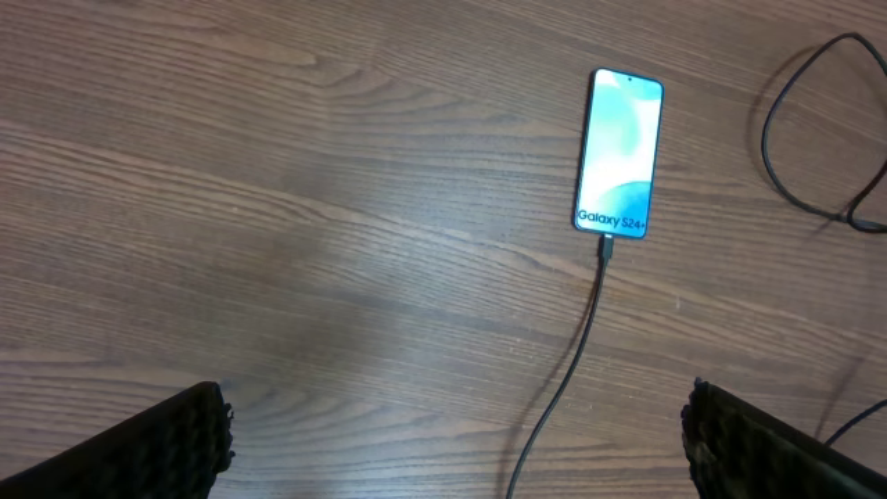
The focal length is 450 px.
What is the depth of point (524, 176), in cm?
42.0
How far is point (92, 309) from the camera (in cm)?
35.2
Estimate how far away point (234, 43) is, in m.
0.375
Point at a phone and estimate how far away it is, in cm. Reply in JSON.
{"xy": [614, 193], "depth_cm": 42.8}
